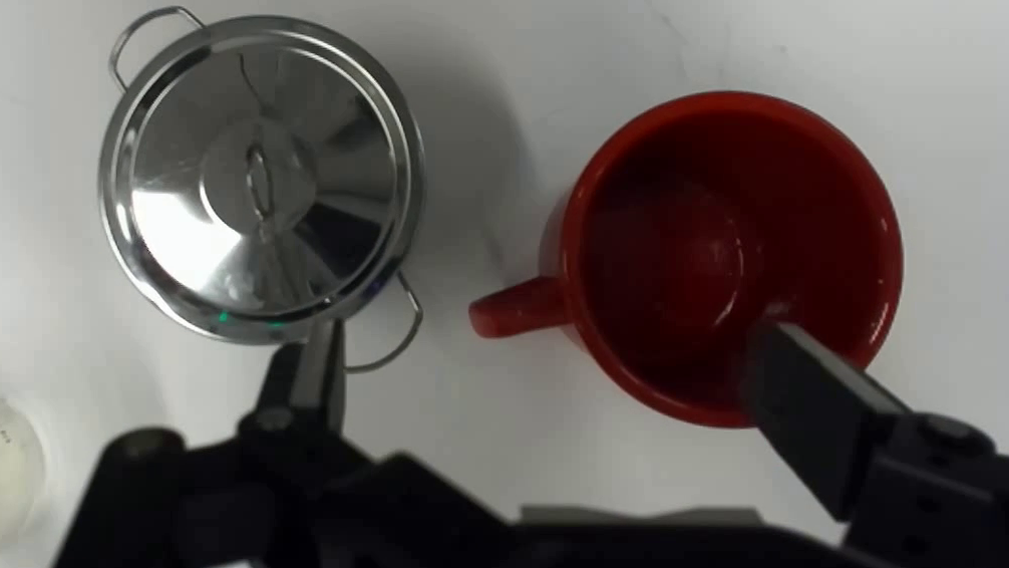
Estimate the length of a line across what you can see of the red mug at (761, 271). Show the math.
True span ~ 8.8 cm
Endpoints: (571, 191), (888, 326)
Span in the image = sqrt((888 - 571)**2 + (326 - 191)**2) = 345 px
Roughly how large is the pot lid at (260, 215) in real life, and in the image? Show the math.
True span ~ 9.7 cm
Endpoints: (260, 17), (260, 341)
Span in the image = 341 - 17 = 324 px
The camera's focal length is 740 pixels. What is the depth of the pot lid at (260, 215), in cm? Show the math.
Distance = focal length * true span / span in the image = 740 * 9.7 / 324 = 22.2 cm
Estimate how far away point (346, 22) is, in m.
0.29
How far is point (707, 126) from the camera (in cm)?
21.4
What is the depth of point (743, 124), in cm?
20.7
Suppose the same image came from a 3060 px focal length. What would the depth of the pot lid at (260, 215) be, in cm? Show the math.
Distance = focal length * true span / span in the image = 3060 * 9.7 / 324 = 91.6 cm
